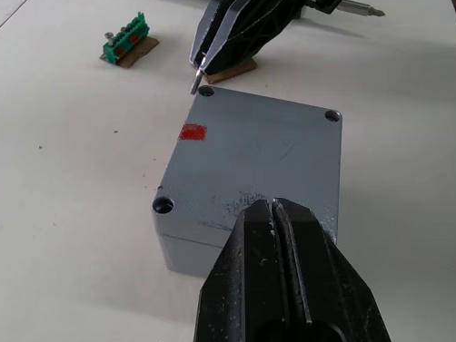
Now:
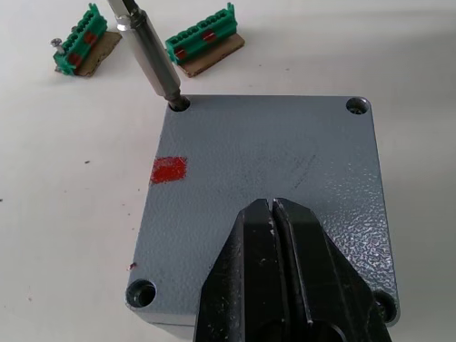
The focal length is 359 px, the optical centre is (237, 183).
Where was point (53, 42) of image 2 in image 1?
[106, 34]
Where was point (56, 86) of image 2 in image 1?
[99, 70]
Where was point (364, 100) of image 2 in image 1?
[338, 113]
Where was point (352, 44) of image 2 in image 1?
[342, 83]
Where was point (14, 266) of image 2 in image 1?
[45, 197]
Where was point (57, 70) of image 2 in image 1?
[102, 58]
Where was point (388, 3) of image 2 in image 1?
[376, 57]
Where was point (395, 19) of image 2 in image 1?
[379, 70]
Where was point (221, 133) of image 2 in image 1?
[233, 114]
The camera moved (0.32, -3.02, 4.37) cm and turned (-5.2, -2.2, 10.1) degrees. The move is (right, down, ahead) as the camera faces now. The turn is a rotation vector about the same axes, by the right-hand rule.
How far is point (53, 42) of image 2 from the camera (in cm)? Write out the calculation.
Same point in image 1: (106, 34)
Lens distortion: small
Without the rotation = (106, 34) rotated by (5.2, 2.2, -10.1) degrees = (89, 22)
Parallax in x = 89 - 53 = 36 px
Pixels from centre = 89 - 237 = -148 px
Depth = (focal length * move right - pixels from centre * move ahead) / parallax = (359 * 0.32 - (-148) * 4.37) / 36 = (114.88 - (-646.76)) / 36 = 761.64 / 36 = 21.2 cm
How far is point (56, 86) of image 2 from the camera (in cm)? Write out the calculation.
Same point in image 1: (99, 70)
Lens distortion: small
Without the rotation = (99, 70) rotated by (5.2, 2.2, -10.1) degrees = (90, 61)
Parallax in x = 90 - 56 = 34 px
Pixels from centre = 90 - 237 = -147 px
Depth = (focal length * move right - pixels from centre * move ahead) / parallax = (359 * 0.32 - (-147) * 4.37) / 34 = (114.88 - (-642.39)) / 34 = 757.27 / 34 = 22.3 cm
